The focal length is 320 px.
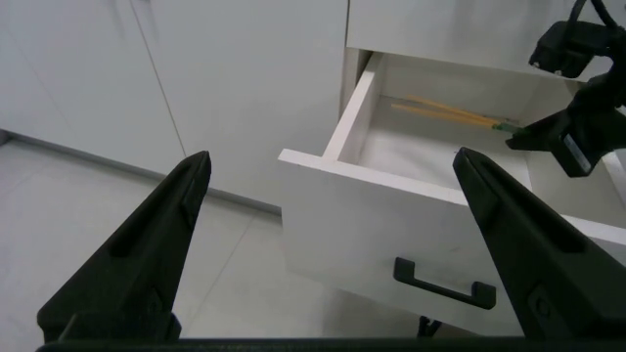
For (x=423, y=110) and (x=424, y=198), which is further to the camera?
(x=423, y=110)

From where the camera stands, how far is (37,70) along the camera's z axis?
2.432 feet

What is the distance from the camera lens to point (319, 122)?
0.58 metres

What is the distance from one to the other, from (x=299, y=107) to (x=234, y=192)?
1.065 feet

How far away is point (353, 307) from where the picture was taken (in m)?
0.72

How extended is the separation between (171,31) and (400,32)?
39.3cm

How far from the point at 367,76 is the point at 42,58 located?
0.74 meters

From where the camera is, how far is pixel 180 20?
0.54 metres

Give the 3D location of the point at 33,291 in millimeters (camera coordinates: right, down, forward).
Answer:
(-651, 252, 735)

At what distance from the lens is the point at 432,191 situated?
11.14 inches

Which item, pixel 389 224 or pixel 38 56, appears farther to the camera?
pixel 38 56

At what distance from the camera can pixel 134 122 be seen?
74.7 cm

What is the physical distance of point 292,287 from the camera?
2.450 ft

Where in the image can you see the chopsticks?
[474, 120]

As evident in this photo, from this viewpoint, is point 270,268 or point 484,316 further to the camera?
point 270,268

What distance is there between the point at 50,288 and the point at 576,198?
1.04m

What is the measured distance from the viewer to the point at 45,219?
0.87 meters

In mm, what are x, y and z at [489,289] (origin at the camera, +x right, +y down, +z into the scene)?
(182, 111, 328)
